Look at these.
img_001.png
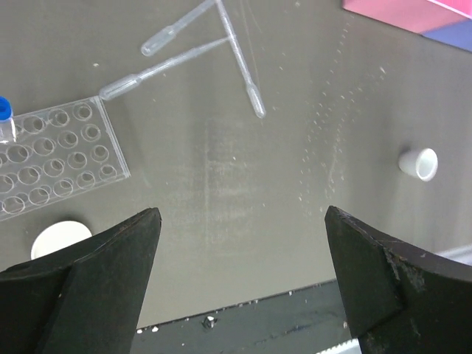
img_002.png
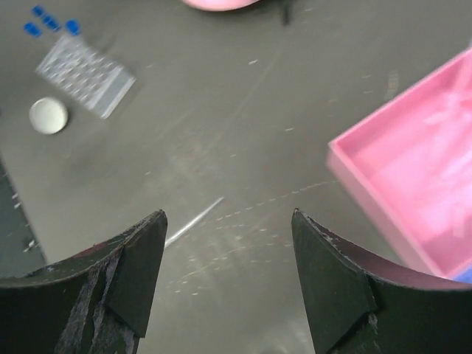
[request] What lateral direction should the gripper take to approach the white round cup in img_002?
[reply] Left
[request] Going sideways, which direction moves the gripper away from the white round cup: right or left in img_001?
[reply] Left
